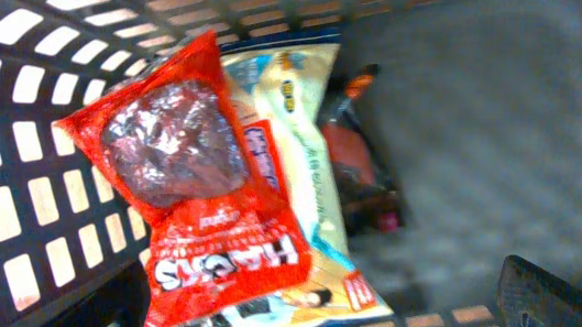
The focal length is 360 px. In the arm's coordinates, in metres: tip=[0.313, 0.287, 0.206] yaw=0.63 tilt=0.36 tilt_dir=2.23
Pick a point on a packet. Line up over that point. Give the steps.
Packet: pixel (157, 134)
Where the gripper would land: (326, 190)
Error right in the picture: about -0.092 m
Error up in the picture: about 0.032 m
Picture right, in the arm's axes = (cos(yaw), sin(yaw)) = (cos(0.63), sin(0.63)) = (0.808, 0.589)
Picture up, in the arm's axes = (-sin(yaw), cos(yaw)) = (-0.589, 0.808)
Move = error right * picture right + error up * picture up = -0.092 * (0.808, 0.589) + 0.032 * (-0.589, 0.808) = (-0.093, -0.028) m
New position = tip + move = (0.313, 0.287) + (-0.093, -0.028) = (0.220, 0.259) m
Distance to move = sqrt((-0.093)^2 + (-0.028)^2) = 0.097 m
Lined up before the move (within 0.02 m)? 0.097 >= 0.02, so no
